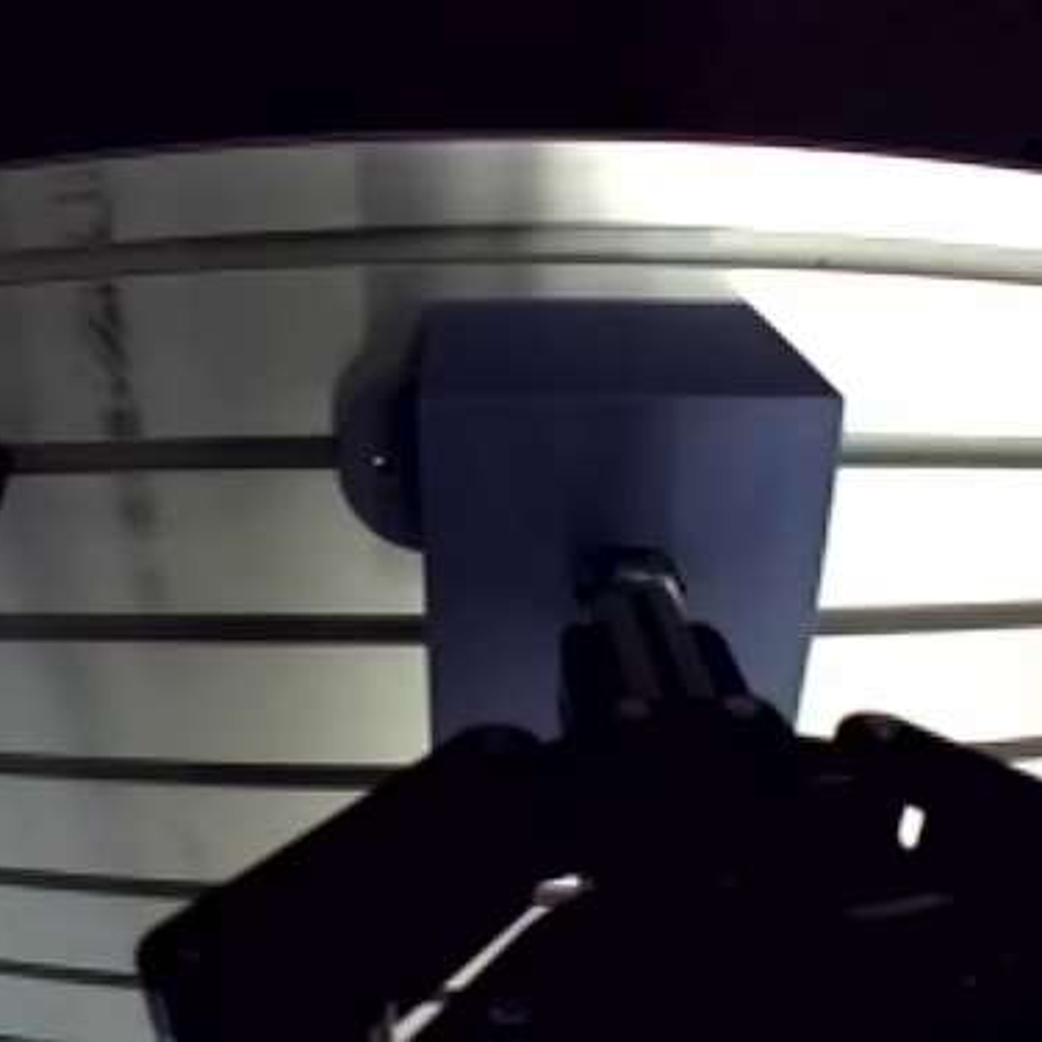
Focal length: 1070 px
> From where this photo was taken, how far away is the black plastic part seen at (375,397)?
24.4 cm
